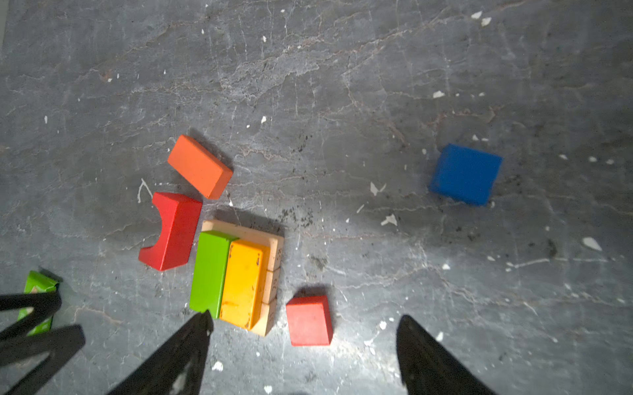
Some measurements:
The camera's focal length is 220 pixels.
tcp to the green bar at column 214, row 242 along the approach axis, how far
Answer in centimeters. 8.3
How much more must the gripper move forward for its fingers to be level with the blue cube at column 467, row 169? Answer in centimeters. 6.8
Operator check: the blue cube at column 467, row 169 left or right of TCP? right
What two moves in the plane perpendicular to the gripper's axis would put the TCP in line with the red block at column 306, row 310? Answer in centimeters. right by 0.4; down by 5.8
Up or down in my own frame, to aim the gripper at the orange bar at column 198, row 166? up
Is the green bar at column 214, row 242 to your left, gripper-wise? yes
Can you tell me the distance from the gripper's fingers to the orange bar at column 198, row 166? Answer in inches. 6.3
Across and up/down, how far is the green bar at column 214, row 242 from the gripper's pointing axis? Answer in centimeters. left by 6.9; down by 2.2
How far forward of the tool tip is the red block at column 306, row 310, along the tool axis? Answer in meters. 0.052
